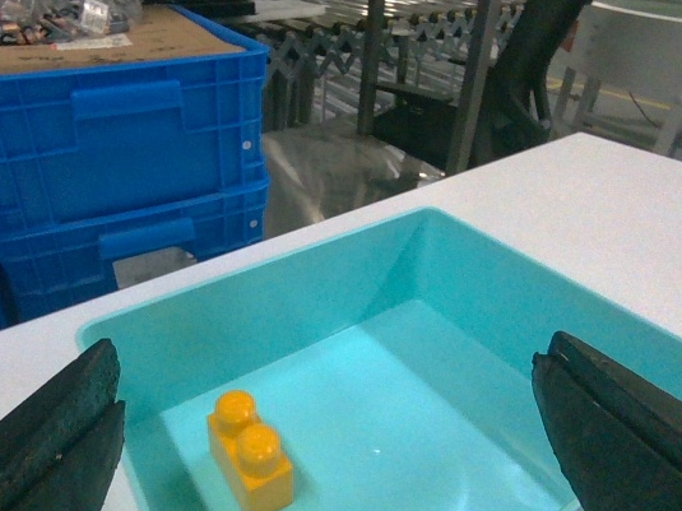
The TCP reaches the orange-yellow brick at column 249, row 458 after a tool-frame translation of 3.1 cm left, 19.3 cm down and 11.3 cm forward.
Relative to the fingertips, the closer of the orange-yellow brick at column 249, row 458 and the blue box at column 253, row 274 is the orange-yellow brick.
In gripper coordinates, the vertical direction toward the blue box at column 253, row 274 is down.
